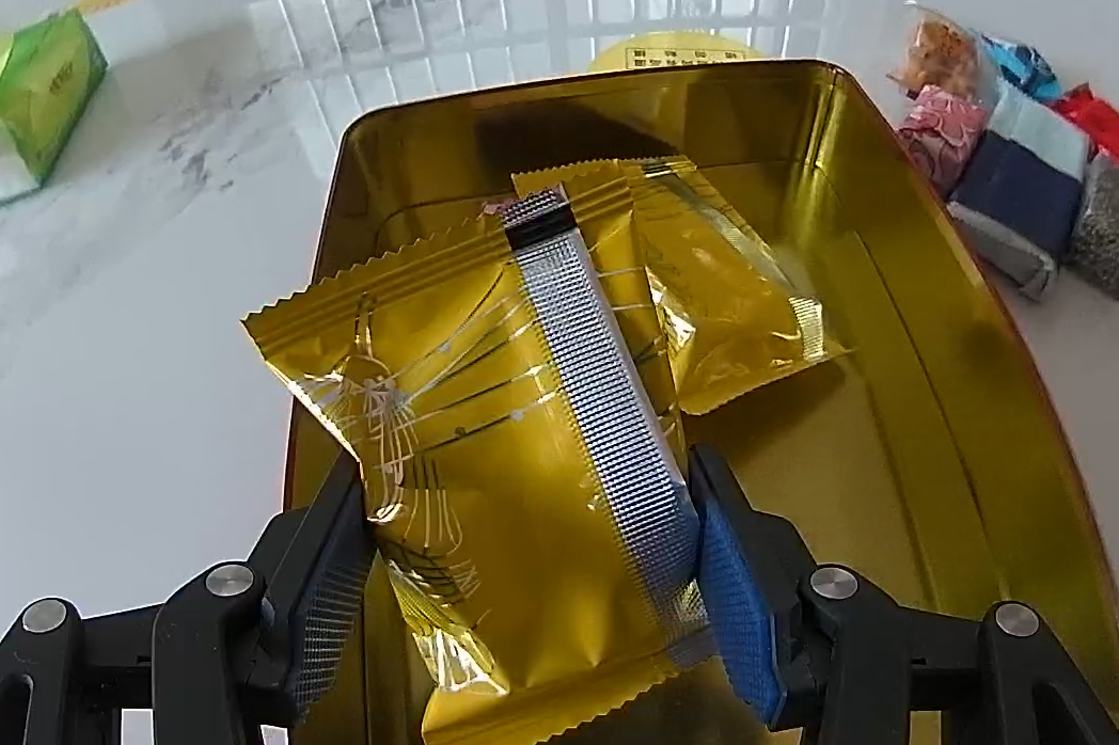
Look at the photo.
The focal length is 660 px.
Someone says the green tissue pack located at column 1, row 125 is farther from the camera than the gold foil packet located at column 470, row 361. Are they right?
Answer:
yes
If each object's y is its pixel distance from the top edge of the image, which is nearer zero, the green tissue pack located at column 1, row 125 or the gold foil packet located at column 470, row 361?
Answer:
the green tissue pack
Were the photo printed and hung upside down on a wall, which of the gold foil packet located at column 470, row 361 or the green tissue pack located at column 1, row 125 would be seen nearer the ceiling?
Answer:
the gold foil packet
Relative to the gold tin located at column 920, row 457, is the camera's pointing error a rightward one?
Answer:
no
If a depth image from this camera shows near things brighter, would the gold foil packet located at column 470, row 361 appear brighter than the green tissue pack located at column 1, row 125?
Answer:
yes
If someone behind the camera can't find the green tissue pack located at column 1, row 125, should I say check to the left or right of the gold foil packet located at column 470, row 361?
Answer:
left
